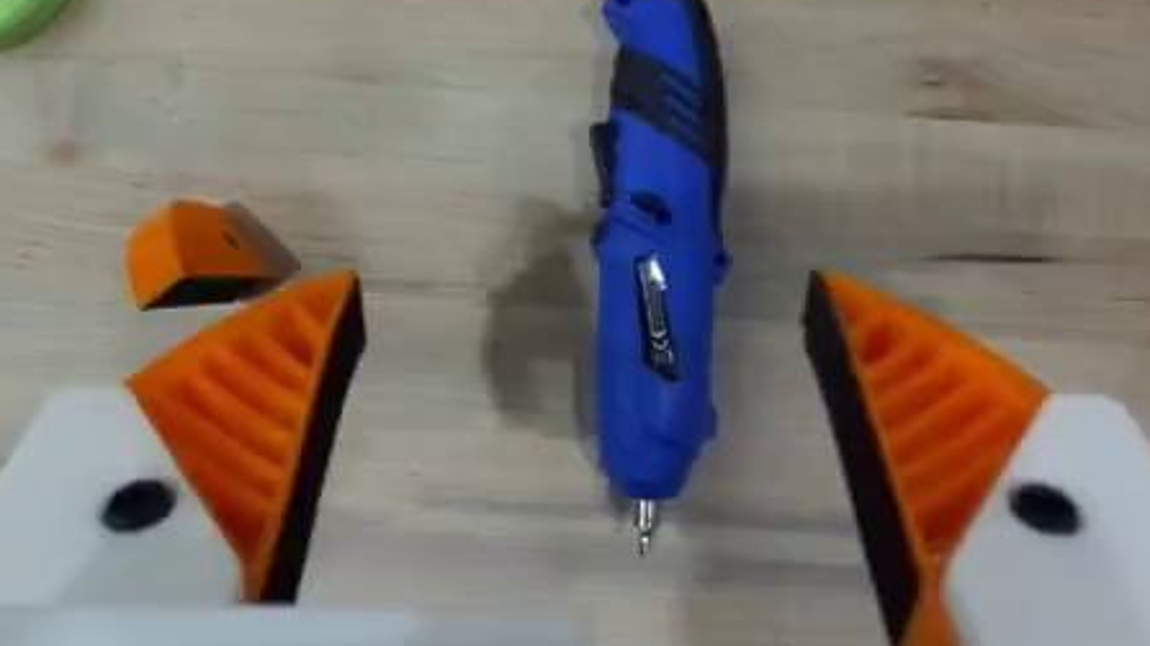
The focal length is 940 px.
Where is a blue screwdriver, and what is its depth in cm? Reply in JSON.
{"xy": [662, 135], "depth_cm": 37.2}
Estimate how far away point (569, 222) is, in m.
0.41
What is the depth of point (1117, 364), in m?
0.41
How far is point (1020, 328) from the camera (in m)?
0.41
